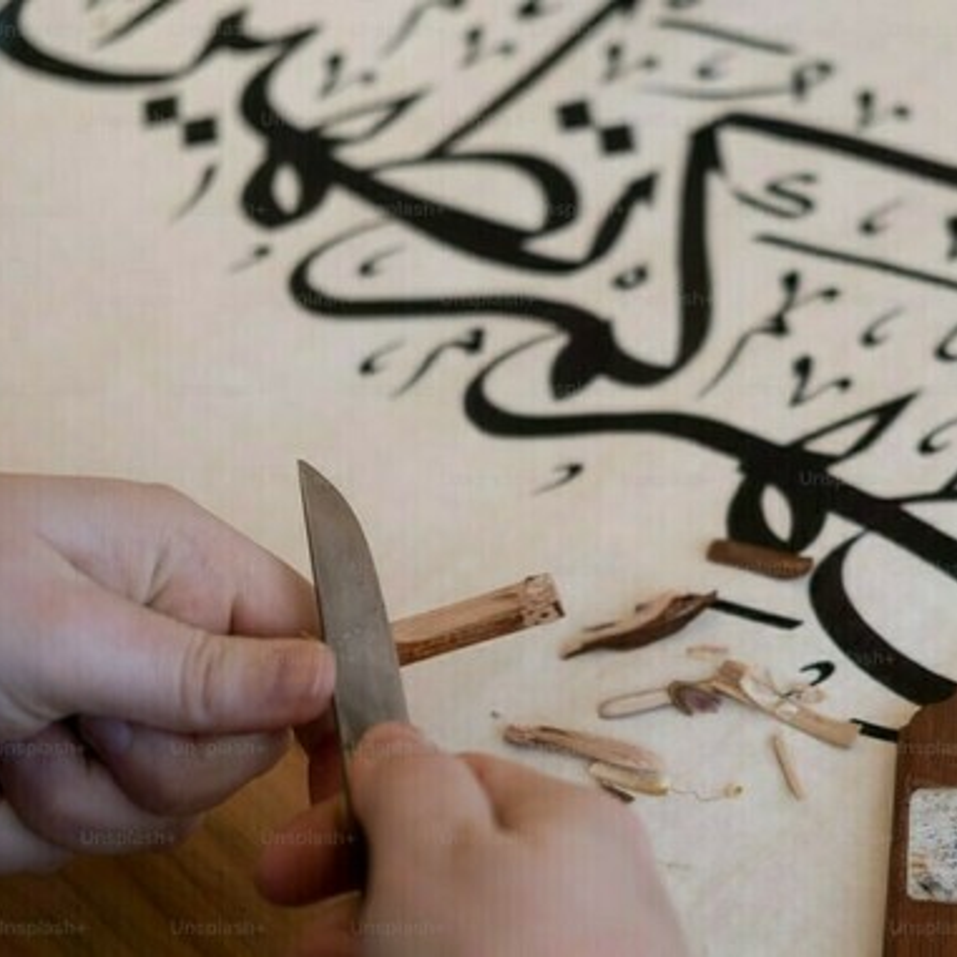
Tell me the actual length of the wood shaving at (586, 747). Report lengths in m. 0.039 m
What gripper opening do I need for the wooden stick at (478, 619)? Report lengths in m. 0.011 m
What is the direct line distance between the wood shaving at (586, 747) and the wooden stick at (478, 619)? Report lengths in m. 0.041 m
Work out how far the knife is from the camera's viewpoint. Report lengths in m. 0.648 m
